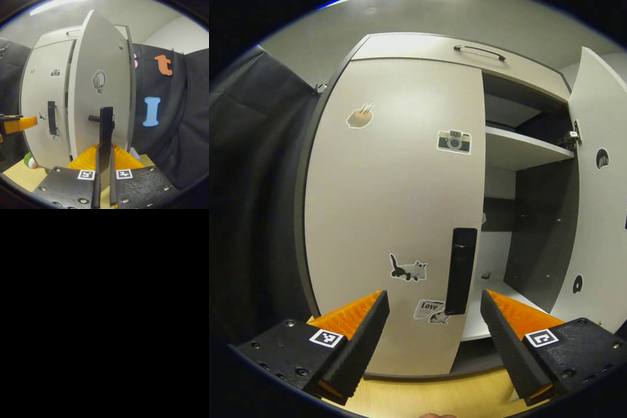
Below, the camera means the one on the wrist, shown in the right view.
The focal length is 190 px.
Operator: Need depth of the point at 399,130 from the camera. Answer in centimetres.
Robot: 22.7
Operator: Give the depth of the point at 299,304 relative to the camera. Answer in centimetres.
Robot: 58.4
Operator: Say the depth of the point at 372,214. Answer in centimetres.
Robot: 22.8
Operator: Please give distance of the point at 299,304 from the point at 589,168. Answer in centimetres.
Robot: 106.5
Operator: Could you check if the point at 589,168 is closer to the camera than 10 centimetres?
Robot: no
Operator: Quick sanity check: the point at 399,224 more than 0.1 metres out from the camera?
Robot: yes
